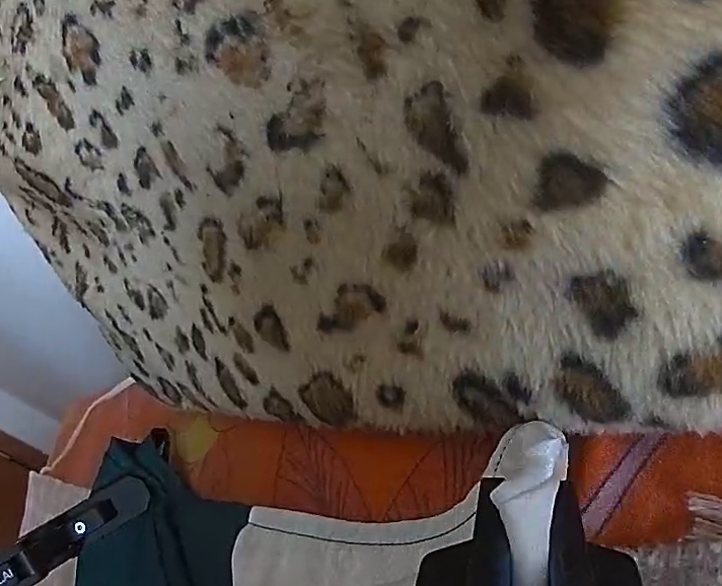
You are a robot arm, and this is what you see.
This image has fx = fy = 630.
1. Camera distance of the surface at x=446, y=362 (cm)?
14.3
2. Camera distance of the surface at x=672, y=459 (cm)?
11.4
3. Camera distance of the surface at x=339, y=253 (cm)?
15.1
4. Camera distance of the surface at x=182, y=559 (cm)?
22.9
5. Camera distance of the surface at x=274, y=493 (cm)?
21.8
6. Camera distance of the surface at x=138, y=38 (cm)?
15.1
